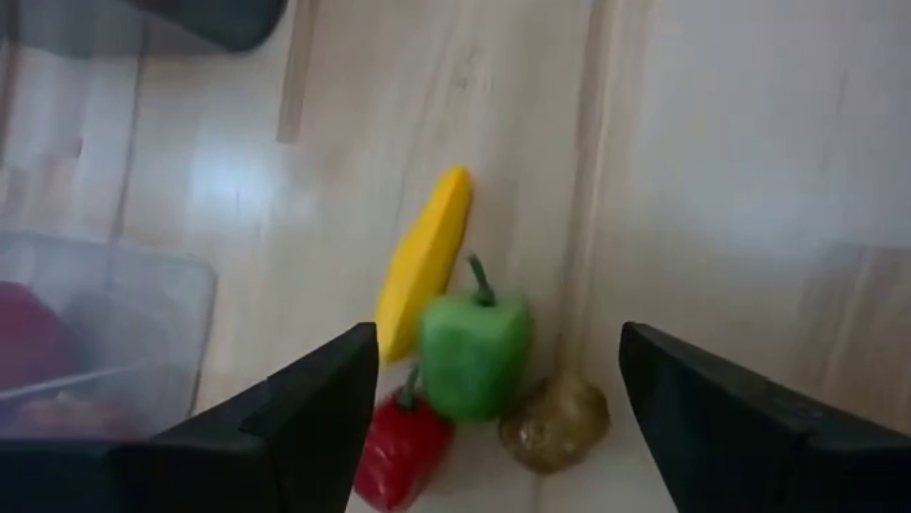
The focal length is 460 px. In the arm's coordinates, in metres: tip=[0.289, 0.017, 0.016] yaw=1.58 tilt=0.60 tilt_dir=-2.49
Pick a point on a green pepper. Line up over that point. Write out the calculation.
Green pepper: pixel (477, 349)
Spot straight below the gripper: (509, 339)
Offset right in the image ≈ -0.007 m
Offset up in the image ≈ -0.003 m
Image right, in the arm's axes = (cos(yaw), sin(yaw)) = (cos(1.58), sin(1.58)) = (-0.009, 1.000)
Image up, in the arm's axes = (-sin(yaw), cos(yaw)) = (-1.000, -0.009)
Move = offset right × image right + offset up × image up = -0.007 × (-0.009, 1.000) + (-0.003) × (-1.000, -0.009) = (0.003, -0.007) m
Target = tip + move = (0.289, 0.017) + (0.003, -0.007) = (0.292, 0.010) m
Distance to move = √(0.003² + (-0.007)²) = 0.008 m
Lined up before moving (within 0.02 m)? 0.008 < 0.02, so yes
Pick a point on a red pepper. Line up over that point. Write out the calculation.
Red pepper: pixel (399, 445)
Spot straight below the gripper: (509, 339)
Offset right in the image ≈ -0.032 m
Offset up in the image ≈ -0.030 m
Image right, in the arm's axes = (cos(yaw), sin(yaw)) = (cos(1.58), sin(1.58)) = (-0.009, 1.000)
Image up, in the arm's axes = (-sin(yaw), cos(yaw)) = (-1.000, -0.009)
Move = offset right × image right + offset up × image up = -0.032 × (-0.009, 1.000) + (-0.030) × (-1.000, -0.009) = (0.030, -0.032) m
Target = tip + move = (0.289, 0.017) + (0.030, -0.032) = (0.319, -0.015) m
Distance to move = √(0.030² + (-0.032)²) = 0.044 m
Lined up before moving (within 0.02 m)? 0.044 ≥ 0.02, so no
